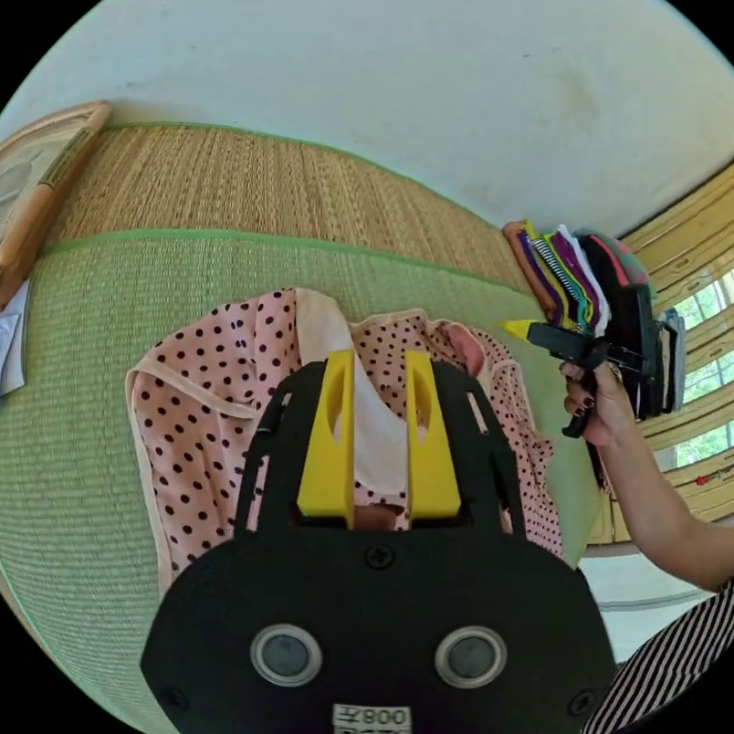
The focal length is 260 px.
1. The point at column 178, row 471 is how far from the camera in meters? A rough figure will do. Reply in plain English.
Close to 0.18m.
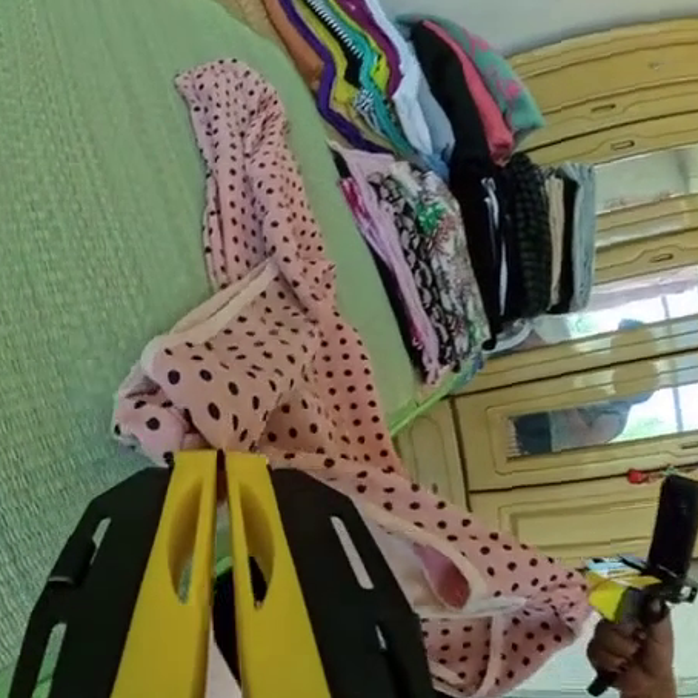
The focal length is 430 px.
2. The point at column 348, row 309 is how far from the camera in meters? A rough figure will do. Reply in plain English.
Close to 0.69m.
